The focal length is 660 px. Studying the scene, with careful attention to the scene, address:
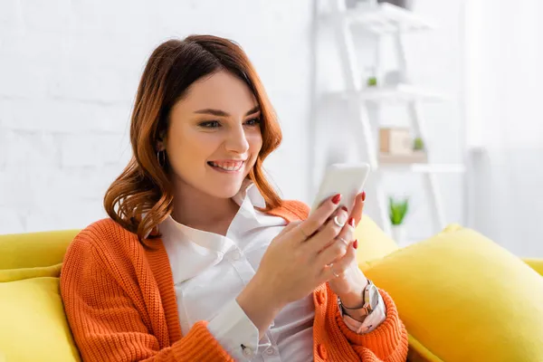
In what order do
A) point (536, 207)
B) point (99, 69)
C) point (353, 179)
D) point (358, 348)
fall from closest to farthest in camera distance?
point (353, 179)
point (358, 348)
point (99, 69)
point (536, 207)

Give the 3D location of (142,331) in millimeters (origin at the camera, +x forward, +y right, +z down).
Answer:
(1132, -221, 258)

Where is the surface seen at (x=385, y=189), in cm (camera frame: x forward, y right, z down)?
(339, 59, 4)

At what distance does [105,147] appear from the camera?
1.94m

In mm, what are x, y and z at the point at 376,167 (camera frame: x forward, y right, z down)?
(2912, 465, -58)

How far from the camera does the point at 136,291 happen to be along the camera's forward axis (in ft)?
3.84

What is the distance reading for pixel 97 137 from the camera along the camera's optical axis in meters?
1.91

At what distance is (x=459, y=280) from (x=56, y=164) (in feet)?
3.58

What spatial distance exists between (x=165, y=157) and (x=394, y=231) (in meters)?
1.97

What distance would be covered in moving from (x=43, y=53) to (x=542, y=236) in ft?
8.51

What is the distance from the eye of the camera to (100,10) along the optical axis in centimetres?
191

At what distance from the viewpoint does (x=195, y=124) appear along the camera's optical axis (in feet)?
4.17

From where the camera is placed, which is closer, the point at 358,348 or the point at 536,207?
the point at 358,348

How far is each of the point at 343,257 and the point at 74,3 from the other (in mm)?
1167

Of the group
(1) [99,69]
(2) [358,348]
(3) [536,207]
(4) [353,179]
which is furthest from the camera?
(3) [536,207]

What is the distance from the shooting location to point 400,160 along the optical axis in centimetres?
311

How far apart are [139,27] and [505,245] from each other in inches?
92.5

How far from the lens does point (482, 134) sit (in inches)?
144

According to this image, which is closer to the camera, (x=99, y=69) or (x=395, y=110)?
(x=99, y=69)

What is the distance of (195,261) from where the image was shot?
1.25m

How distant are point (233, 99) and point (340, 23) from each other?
5.67 ft

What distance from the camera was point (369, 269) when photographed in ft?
4.89
